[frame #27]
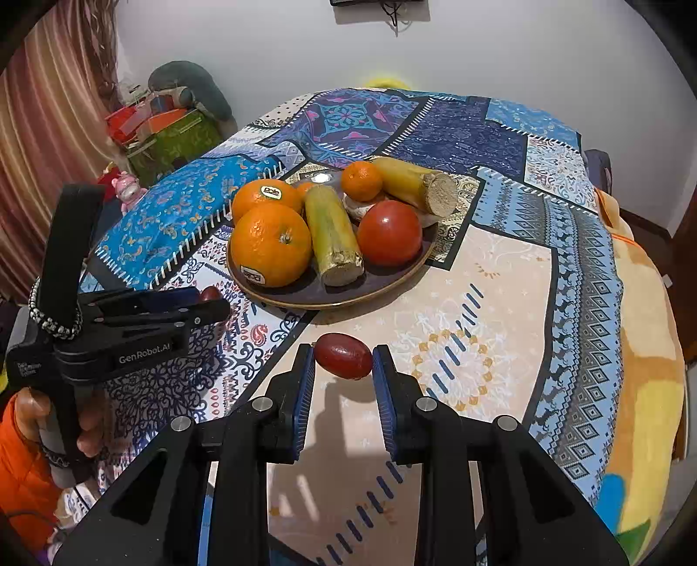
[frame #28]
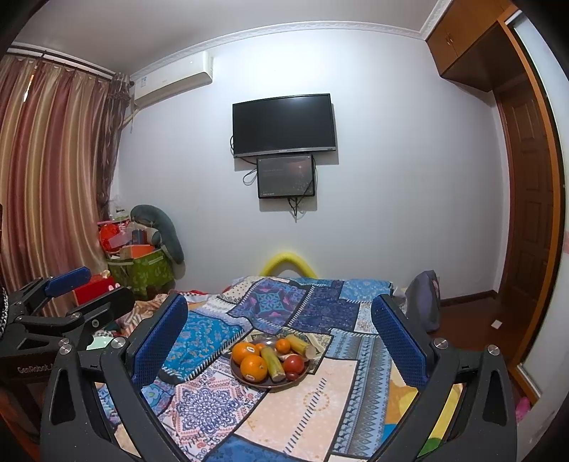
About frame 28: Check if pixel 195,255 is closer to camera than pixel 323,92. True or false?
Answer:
false
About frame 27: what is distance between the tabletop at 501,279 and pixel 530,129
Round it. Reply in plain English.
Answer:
Roughly 0.36 m.
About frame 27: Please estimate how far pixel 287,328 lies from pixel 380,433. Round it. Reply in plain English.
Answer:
The distance is about 0.10 m.
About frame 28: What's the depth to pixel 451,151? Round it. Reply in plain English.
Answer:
Close to 1.25 m.
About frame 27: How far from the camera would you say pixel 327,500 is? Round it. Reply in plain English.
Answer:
Maybe 0.11 m.
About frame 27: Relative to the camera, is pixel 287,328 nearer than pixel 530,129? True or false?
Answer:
true
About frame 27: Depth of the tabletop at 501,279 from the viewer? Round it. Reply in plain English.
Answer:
About 0.19 m.
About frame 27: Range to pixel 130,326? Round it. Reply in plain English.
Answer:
Approximately 0.12 m.
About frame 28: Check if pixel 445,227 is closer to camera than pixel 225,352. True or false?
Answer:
false
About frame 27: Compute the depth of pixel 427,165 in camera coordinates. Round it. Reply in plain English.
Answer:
0.33 m or so.
